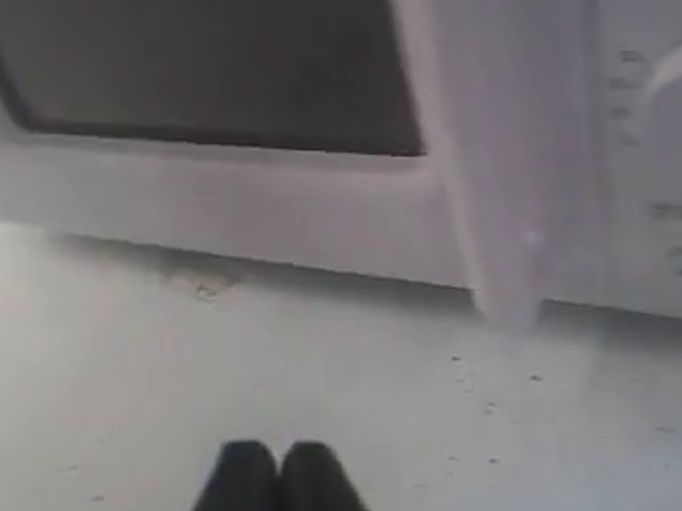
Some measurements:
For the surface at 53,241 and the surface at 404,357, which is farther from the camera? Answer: the surface at 53,241
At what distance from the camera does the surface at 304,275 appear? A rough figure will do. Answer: 19 inches
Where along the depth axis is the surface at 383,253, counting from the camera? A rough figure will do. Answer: 16 inches
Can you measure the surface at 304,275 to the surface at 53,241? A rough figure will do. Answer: 6 inches
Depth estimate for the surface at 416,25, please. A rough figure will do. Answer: 11 inches
